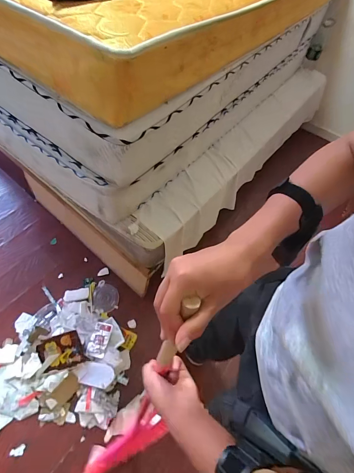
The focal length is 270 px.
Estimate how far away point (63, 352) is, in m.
1.097
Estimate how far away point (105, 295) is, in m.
1.312
